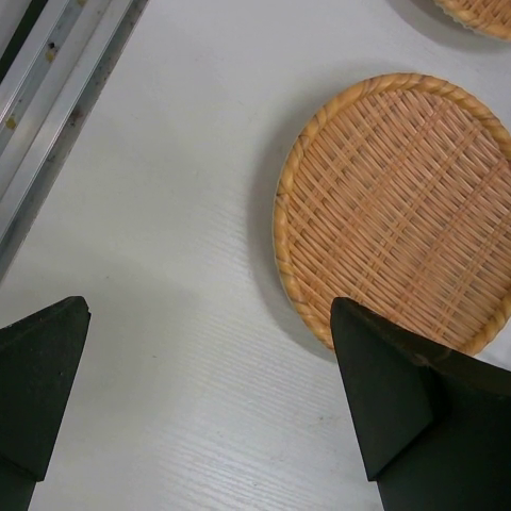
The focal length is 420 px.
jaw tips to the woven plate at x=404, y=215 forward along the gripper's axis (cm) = 10
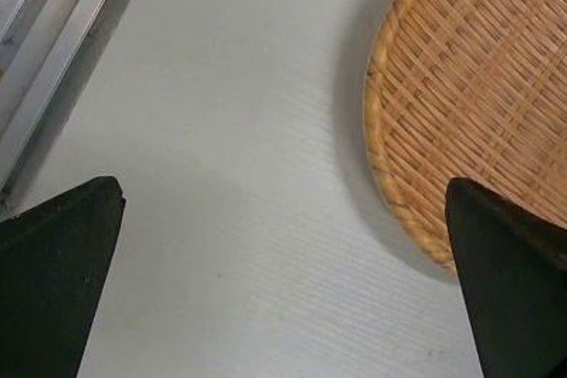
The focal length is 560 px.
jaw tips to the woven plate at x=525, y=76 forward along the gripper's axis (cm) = 11
